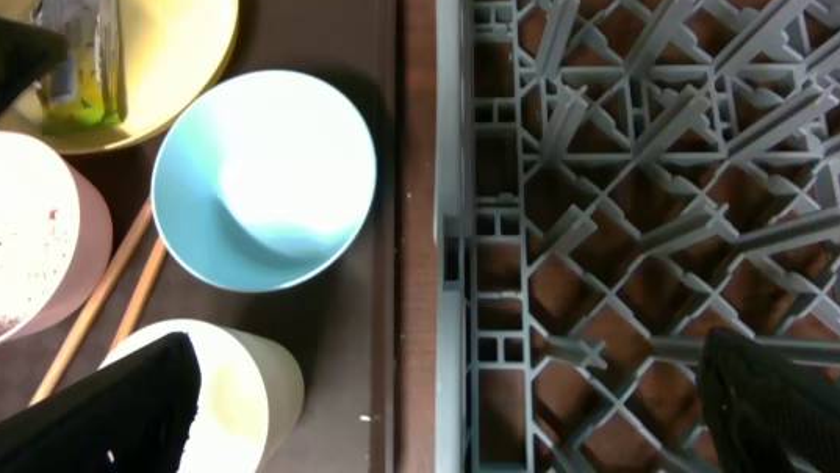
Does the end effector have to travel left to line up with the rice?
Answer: yes
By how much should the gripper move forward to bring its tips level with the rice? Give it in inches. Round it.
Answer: approx. 7 inches
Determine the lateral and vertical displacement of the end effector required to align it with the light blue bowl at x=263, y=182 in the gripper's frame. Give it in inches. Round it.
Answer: left: 4 inches and down: 2 inches
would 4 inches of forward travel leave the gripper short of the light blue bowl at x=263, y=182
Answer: yes
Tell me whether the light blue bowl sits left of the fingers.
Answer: yes
